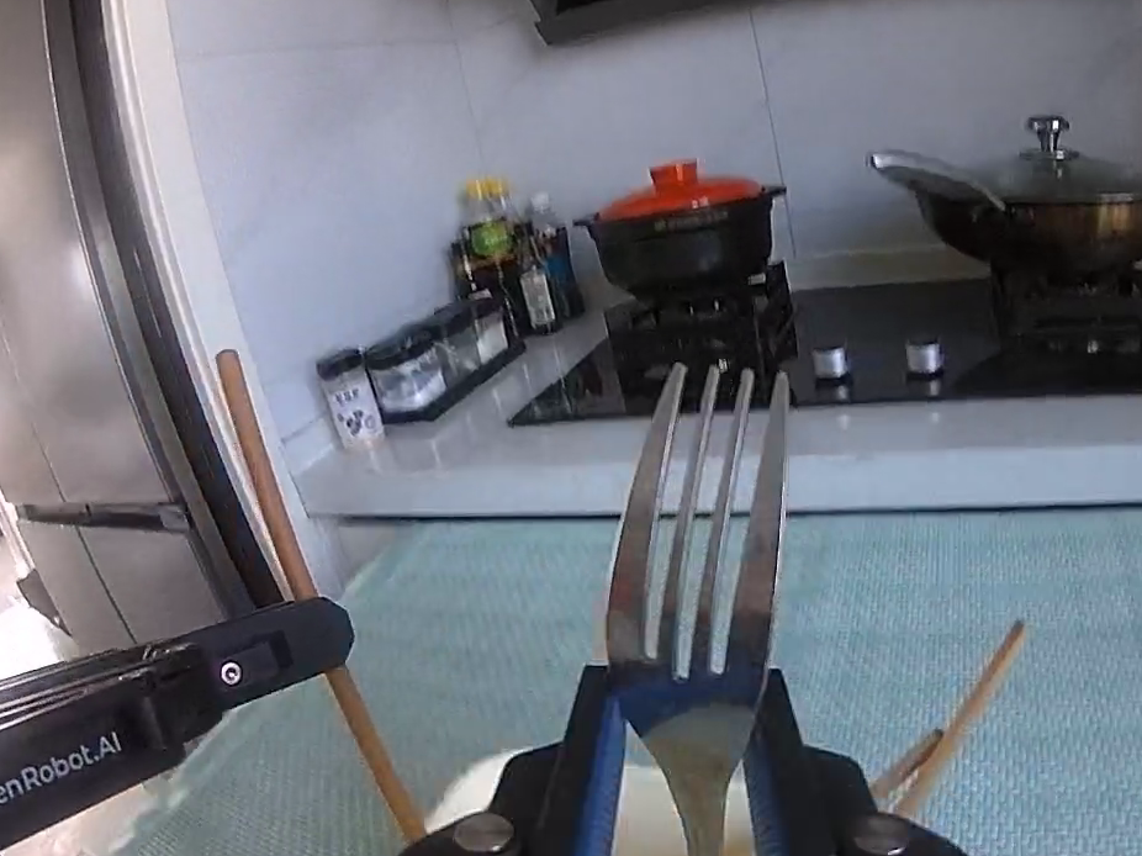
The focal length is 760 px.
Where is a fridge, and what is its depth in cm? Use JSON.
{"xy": [63, 399], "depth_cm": 81.5}
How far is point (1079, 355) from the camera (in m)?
0.650
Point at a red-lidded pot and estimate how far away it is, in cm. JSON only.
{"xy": [693, 232], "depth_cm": 77.4}
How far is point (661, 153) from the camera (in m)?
1.057
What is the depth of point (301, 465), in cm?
78.9
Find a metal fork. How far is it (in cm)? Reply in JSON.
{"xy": [693, 716], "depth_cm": 11.5}
